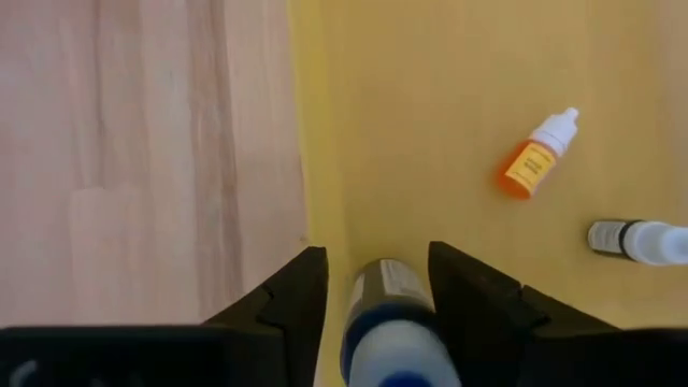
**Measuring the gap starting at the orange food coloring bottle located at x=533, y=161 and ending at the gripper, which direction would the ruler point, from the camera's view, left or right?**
left

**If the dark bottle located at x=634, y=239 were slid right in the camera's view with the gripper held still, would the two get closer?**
no

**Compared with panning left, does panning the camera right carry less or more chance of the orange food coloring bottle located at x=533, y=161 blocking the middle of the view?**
more

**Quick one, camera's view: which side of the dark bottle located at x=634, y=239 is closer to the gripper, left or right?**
left

